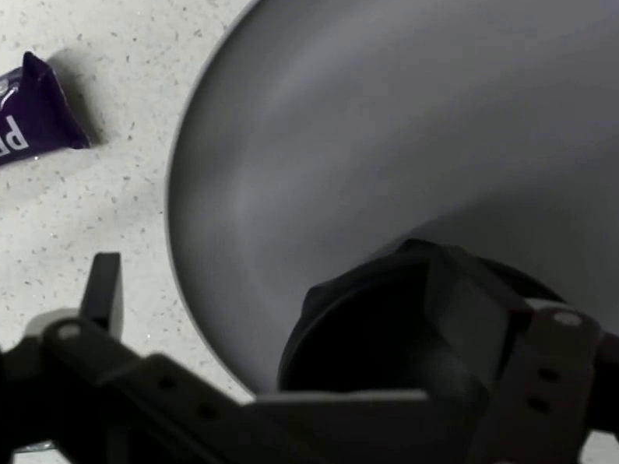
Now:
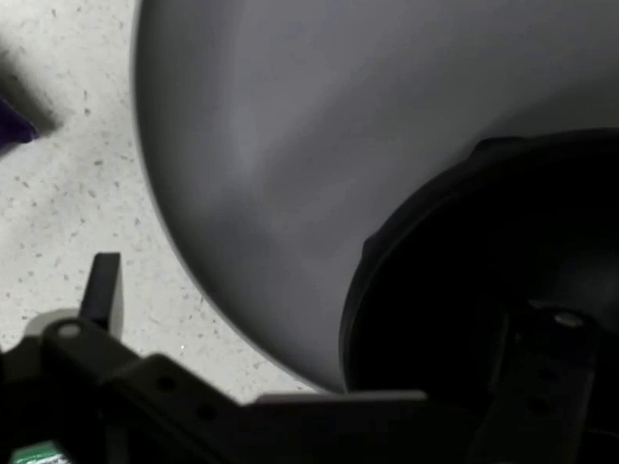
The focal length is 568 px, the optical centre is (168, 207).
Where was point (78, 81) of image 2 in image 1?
[130, 113]
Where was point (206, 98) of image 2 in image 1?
[225, 154]
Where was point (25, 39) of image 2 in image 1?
[98, 70]
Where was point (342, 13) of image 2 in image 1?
[339, 122]
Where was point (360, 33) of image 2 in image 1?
[347, 140]
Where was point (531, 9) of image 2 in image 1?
[465, 158]
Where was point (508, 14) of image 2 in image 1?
[450, 157]
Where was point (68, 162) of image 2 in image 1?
[103, 171]
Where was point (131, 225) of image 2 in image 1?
[137, 232]
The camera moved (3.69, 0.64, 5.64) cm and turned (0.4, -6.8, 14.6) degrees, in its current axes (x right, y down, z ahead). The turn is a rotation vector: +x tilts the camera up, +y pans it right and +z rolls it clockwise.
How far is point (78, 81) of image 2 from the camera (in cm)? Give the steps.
Same point in image 1: (130, 113)
Lens distortion: small
Corrected for the turn = (130, 113) rotated by (-0.4, 6.8, -14.6) degrees = (175, 121)
Shift in x = 175 − 78 = 97 px
Pixels from centre = 175 − 168 = 7 px
Depth = (focal length × move right − pixels from centre × move ahead) / shift = (568 × 3.69 − 7 × 5.64) / 97 = (2095.92 − 39.48) / 97 = 2056.44 / 97 = 21.2 cm
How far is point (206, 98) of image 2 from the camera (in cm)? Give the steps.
Same point in image 1: (225, 154)
Lens distortion: small
Corrected for the turn = (225, 154) rotated by (-0.4, 6.8, -14.6) degrees = (278, 136)
Shift in x = 278 − 206 = 72 px
Pixels from centre = 278 − 168 = 110 px
Depth = (focal length × move right − pixels from centre × move ahead) / shift = (568 × 3.69 − 110 × 5.64) / 72 = (2095.92 − 620.4) / 72 = 1475.52 / 72 = 20.5 cm
